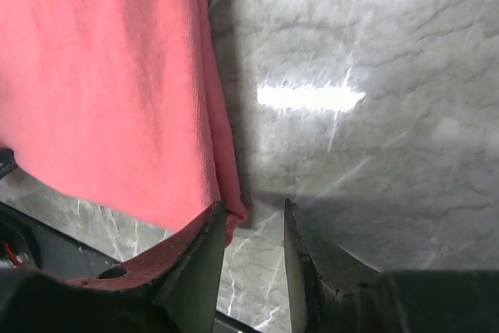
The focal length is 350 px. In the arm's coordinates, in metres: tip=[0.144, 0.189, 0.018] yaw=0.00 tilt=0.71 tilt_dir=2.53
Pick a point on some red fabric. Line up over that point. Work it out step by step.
Red fabric: at (98, 85)
Where the gripper would land: (267, 200)
Error right in the picture ~ -0.098 m
Error up in the picture ~ 0.040 m
Picture right, in the arm's axes = (cos(yaw), sin(yaw)) = (cos(0.00), sin(0.00)) = (1.000, 0.000)
Picture up, in the arm's axes = (-sin(yaw), cos(yaw)) = (0.000, 1.000)
Move = error right * picture right + error up * picture up = -0.098 * (1.000, 0.000) + 0.040 * (0.000, 1.000) = (-0.098, 0.040) m
Goal = tip + move = (0.144, 0.189) + (-0.098, 0.040) = (0.046, 0.229) m
Distance to move = sqrt((-0.098)**2 + 0.040**2) = 0.106 m
Lined up to begin with (within 0.02 m)? 0.106 >= 0.02, so no
